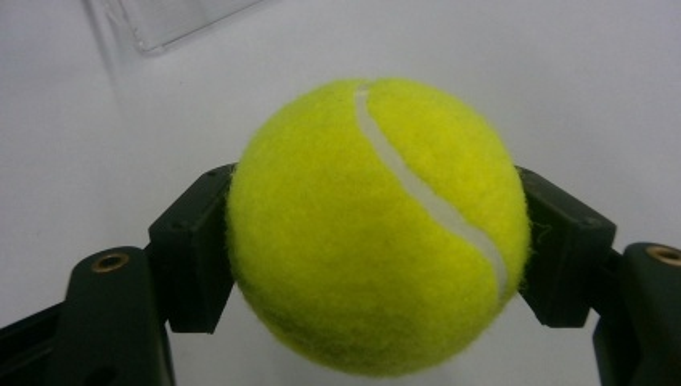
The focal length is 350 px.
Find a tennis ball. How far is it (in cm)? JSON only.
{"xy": [379, 224], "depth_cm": 6.3}
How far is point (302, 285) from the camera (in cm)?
6.5
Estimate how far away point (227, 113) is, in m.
0.206
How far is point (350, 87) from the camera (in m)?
0.074
